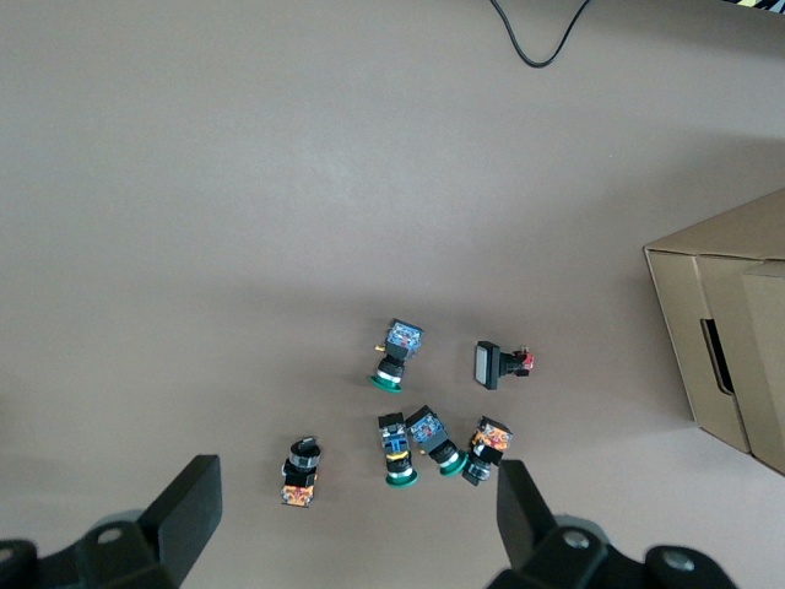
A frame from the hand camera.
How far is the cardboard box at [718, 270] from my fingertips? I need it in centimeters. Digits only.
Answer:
42.9
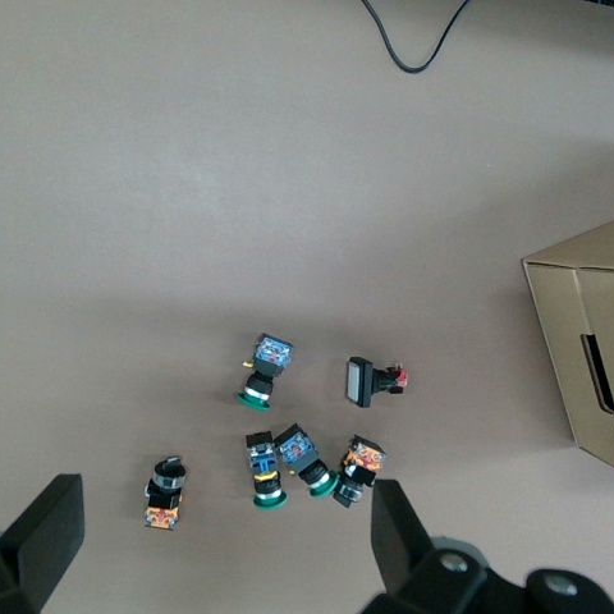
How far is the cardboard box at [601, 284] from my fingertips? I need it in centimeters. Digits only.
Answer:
42.7
